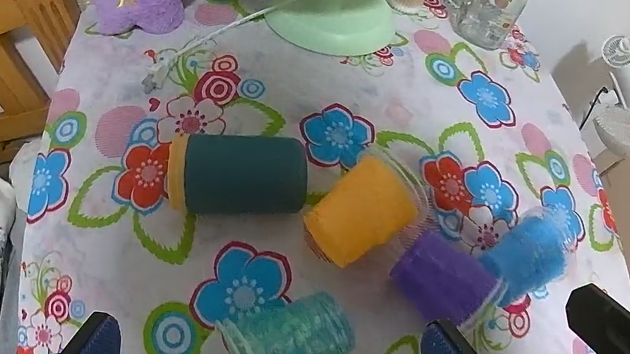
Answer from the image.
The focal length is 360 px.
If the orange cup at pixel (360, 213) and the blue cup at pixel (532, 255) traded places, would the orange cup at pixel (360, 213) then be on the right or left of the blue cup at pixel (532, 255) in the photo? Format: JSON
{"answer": "right"}

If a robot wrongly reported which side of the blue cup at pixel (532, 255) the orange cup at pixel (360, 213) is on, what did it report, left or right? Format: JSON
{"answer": "right"}

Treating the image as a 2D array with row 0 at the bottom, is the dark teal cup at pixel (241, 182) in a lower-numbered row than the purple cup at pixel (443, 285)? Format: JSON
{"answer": "no"}

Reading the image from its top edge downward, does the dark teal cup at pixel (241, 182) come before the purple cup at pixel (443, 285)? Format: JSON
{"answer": "yes"}

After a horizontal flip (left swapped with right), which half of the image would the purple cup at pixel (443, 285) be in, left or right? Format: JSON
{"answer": "left"}

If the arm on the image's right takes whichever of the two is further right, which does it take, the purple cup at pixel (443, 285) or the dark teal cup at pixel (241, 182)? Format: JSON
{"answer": "the purple cup"}

